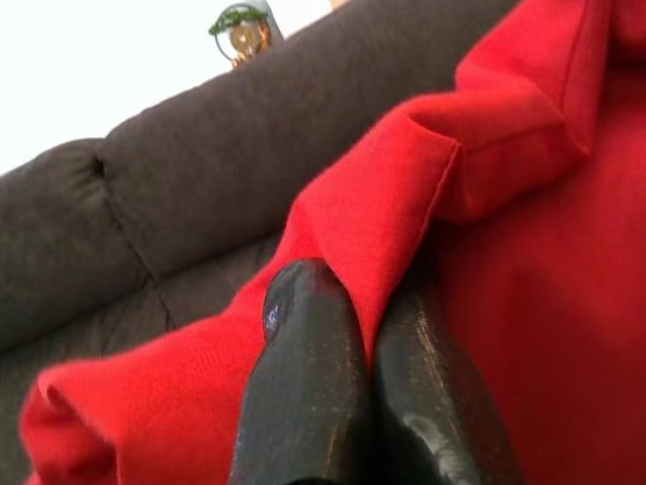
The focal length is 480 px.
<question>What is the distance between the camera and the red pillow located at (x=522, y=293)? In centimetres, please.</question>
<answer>roughly 9.4 cm</answer>
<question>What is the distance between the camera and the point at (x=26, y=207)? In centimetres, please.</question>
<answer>roughly 60.1 cm</answer>
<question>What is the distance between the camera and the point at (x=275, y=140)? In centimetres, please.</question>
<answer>roughly 55.9 cm</answer>
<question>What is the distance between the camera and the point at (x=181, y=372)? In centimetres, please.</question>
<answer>roughly 9.1 cm</answer>
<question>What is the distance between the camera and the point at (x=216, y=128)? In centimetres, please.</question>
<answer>roughly 56.8 cm</answer>
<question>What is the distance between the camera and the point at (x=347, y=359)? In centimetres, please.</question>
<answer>roughly 6.0 cm</answer>
